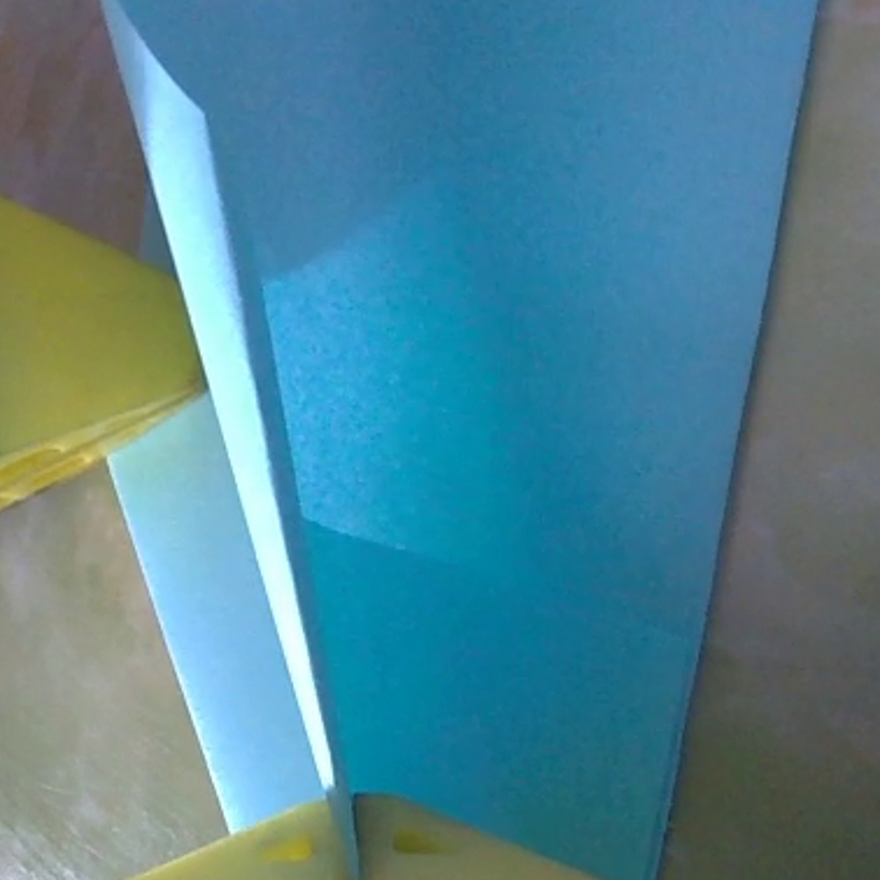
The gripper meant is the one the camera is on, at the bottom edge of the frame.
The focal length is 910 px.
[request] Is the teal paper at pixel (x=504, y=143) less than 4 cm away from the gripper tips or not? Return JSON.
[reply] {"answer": false}
